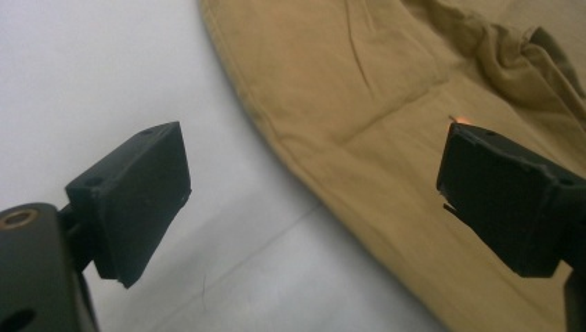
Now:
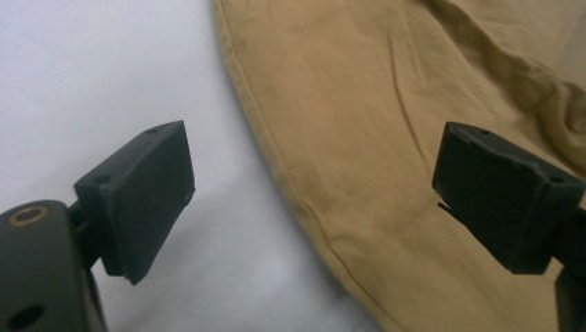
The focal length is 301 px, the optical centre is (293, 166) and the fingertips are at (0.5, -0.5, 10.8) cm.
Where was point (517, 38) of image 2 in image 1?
out of view
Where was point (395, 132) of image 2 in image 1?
[347, 69]
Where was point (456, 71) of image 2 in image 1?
[400, 22]
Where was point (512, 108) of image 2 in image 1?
[455, 54]
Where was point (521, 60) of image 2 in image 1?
[457, 10]
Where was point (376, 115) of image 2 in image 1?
[331, 58]
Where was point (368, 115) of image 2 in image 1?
[324, 58]
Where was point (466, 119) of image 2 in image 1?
[407, 58]
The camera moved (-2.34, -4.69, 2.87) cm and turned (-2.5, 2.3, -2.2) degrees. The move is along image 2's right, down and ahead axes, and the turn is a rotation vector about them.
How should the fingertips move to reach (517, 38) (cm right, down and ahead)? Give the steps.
Same point in image 1: out of view, so can't triangulate
Estimated depth ≈ 19.6 cm
Right of the camera ≈ 14.8 cm
Down from the camera ≈ -8.4 cm
From the fingertips = (right, down, depth) - fingertips = (14.8, -8.4, 19.6) - (0.5, -0.5, 10.8) = (14.3, -7.9, 8.8) cm
Is that point where the fingertips would close? no
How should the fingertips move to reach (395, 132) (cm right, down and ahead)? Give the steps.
Same point in image 1: (347, 69)
Lens distortion: small
Corrected for the turn = (347, 69) rotated by (2.5, -2.3, 2.2) degrees = (339, 57)
Parallax in y = 57 - 132 = -75 px
Pixels from centre = 57 - 166 = -109 px
Depth = (focal length * move down - pixels from centre * move ahead) / parallax = (301 * (-4.69) - (-109) * 2.87) / (-75) = (-1411.69 - (-312.83)) / (-75) = -1098.86 / (-75) = 14.7 cm
Right of the camera = (x - centre x) * depth / focal length = (395 - 293) * 14.7 / 301 = 5.0 cm
Down from the camera = (y - centre y) * depth / focal length = (132 - 166) * 14.7 / 301 = -1.7 cm
From the fingertips = (right, down, depth) - fingertips = (5.0, -1.7, 14.7) - (0.5, -0.5, 10.8) = (4.5, -1.2, 3.9) cm
Is that point where the fingertips would close? no
